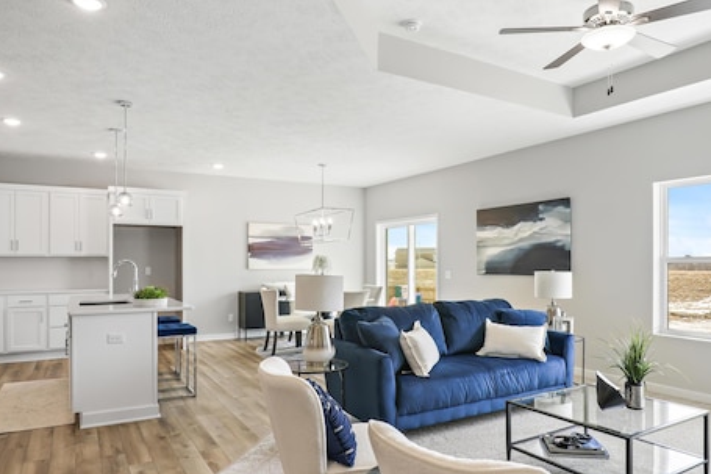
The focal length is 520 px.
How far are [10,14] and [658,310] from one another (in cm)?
565

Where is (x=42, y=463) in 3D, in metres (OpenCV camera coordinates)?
(-1.98, 1.44, 3.23)

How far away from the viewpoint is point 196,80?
4074 mm

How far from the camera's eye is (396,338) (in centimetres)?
383

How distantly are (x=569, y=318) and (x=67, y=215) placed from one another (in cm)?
631

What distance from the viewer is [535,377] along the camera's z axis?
4177mm

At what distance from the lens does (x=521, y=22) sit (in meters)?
3.73

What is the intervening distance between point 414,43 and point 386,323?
2.19 metres

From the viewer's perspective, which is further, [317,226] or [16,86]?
[317,226]

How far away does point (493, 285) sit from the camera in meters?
6.75

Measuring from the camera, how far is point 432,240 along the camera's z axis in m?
8.16

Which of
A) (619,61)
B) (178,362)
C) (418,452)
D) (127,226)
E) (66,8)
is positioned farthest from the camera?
(127,226)

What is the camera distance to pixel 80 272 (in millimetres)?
7289

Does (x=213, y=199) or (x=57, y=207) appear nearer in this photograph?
(x=57, y=207)

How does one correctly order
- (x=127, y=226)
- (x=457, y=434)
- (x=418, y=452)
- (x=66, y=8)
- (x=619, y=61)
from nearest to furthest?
(x=418, y=452)
(x=66, y=8)
(x=457, y=434)
(x=619, y=61)
(x=127, y=226)

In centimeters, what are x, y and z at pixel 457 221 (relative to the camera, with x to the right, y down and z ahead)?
(146, -21, 743)

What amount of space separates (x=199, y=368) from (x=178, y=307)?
1.40m

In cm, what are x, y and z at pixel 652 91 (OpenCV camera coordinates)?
(250, -121, 440)

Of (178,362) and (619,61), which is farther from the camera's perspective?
(178,362)

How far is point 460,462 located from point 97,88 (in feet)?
13.7

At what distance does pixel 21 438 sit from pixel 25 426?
301 mm

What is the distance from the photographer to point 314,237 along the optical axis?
896 cm

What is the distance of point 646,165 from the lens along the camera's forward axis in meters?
5.08
